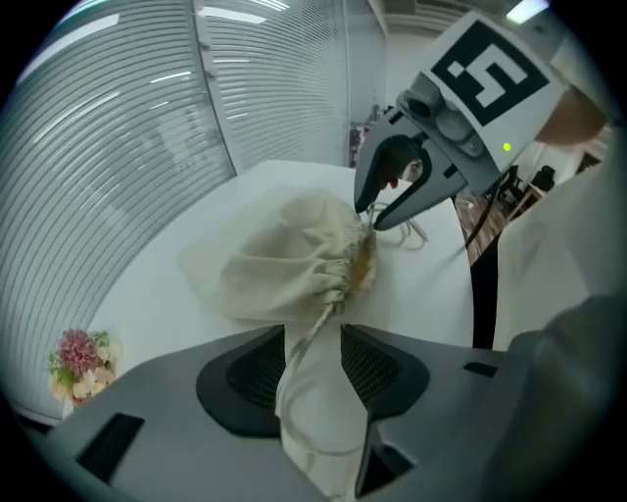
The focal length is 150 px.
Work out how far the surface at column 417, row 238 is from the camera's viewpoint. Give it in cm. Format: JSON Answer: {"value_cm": 20.0}
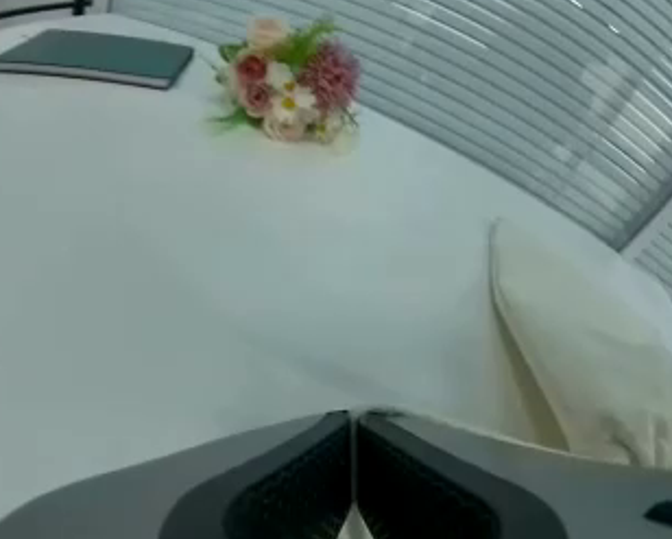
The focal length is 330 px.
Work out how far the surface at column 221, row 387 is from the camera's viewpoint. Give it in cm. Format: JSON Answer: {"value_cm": 13.4}
